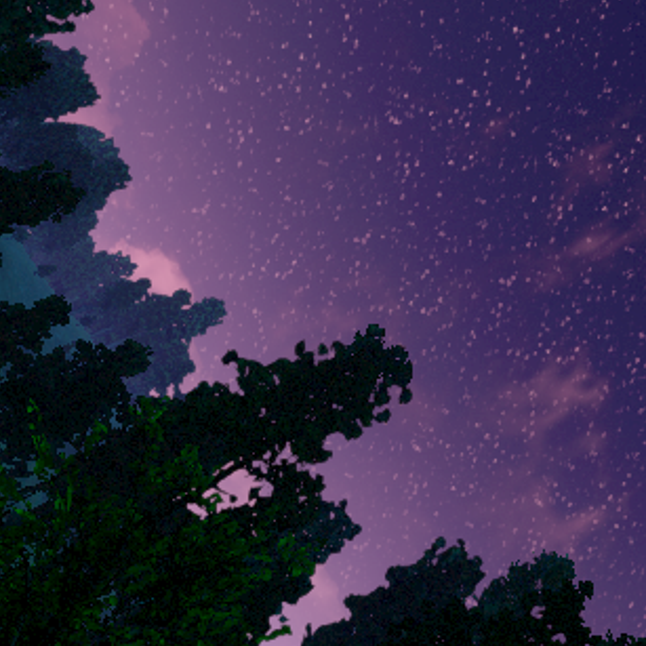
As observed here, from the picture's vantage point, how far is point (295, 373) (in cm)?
7811

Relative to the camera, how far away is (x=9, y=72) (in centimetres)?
8428

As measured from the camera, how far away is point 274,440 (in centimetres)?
7084

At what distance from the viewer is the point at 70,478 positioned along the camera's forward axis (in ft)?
38.6

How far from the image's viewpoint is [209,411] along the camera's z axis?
73883mm

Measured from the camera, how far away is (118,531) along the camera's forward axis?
16.2m

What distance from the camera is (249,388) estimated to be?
78221mm

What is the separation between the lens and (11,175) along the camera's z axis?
86.7m

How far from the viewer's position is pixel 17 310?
8864cm
